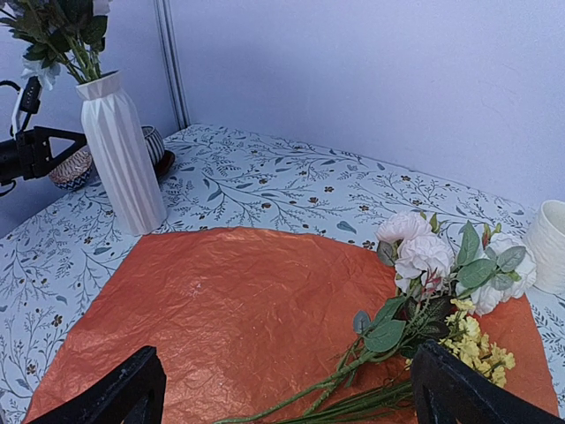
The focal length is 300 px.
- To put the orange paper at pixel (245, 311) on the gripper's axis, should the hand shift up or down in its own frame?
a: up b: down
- b: down
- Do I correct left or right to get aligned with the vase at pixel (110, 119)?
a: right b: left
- b: left
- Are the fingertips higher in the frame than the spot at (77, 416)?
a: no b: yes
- b: yes
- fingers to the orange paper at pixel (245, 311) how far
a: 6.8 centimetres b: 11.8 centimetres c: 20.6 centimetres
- c: 20.6 centimetres
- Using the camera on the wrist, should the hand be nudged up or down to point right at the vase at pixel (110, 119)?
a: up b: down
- a: up
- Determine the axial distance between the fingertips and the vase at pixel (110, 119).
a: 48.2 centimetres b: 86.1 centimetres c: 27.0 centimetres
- c: 27.0 centimetres
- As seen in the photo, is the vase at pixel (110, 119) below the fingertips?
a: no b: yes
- a: no
